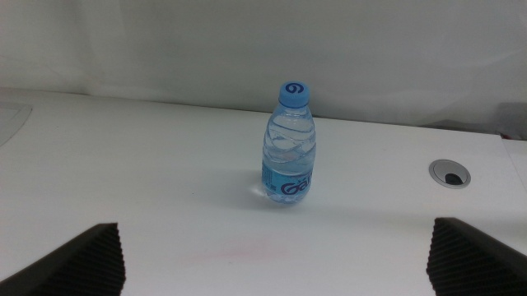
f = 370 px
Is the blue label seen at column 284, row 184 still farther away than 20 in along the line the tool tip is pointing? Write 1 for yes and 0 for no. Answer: 0
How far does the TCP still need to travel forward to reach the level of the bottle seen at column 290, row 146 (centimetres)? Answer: 30.2 cm
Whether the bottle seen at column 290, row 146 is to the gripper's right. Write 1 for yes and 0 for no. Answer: 1
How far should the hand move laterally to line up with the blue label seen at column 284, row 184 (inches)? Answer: 0.7 in to the right
